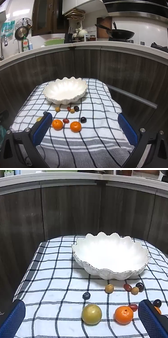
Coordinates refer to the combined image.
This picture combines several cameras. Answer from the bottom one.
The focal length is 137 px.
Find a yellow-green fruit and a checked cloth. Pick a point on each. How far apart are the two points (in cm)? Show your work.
Yellow-green fruit: pixel (91, 314), depth ≈ 28.6 cm
Checked cloth: pixel (60, 332), depth ≈ 27.9 cm
Difference across the image ≈ 8.3 cm
Depth difference = 28.6 - 27.9 = 0.7 cm
Distance = √(difference across the image² + depth difference²) = √(8.3² + 0.7²) = 8.3 cm
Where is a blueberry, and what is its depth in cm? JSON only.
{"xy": [86, 295], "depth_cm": 36.7}
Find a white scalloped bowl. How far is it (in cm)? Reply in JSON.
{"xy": [111, 254], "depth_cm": 56.5}
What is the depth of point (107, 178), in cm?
75.0
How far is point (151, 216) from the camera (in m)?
0.67
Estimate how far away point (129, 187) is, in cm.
68.9
